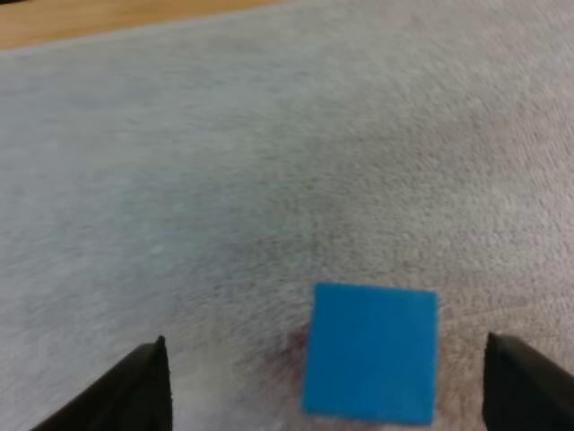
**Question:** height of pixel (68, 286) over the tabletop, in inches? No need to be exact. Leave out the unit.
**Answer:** 0

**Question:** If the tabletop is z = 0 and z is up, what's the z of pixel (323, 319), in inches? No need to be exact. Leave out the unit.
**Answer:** 3

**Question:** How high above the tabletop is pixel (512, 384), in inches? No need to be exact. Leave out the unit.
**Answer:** 6

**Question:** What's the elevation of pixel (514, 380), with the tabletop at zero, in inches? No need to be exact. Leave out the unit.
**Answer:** 6

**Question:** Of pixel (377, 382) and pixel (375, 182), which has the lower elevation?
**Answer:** pixel (375, 182)

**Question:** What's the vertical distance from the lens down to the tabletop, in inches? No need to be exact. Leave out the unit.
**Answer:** 10

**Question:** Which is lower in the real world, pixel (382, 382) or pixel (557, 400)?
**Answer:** pixel (382, 382)

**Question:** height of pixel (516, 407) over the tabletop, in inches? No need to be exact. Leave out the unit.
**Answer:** 6

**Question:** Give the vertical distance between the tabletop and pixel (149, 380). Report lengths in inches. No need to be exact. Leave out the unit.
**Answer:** 6

